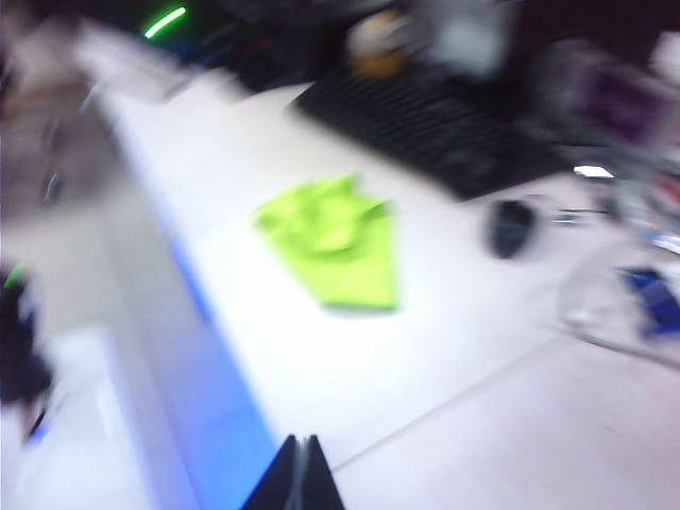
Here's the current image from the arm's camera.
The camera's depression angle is 47 deg.
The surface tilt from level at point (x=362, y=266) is 3 deg.
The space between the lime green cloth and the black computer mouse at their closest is 12.2 centimetres.
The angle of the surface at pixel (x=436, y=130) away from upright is 81 deg.
